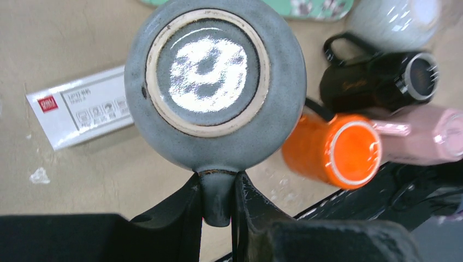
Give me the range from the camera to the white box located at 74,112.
Around 21.4 cm
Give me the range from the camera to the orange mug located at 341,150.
Around 24.6 cm
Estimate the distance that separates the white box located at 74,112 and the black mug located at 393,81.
Around 31.3 cm
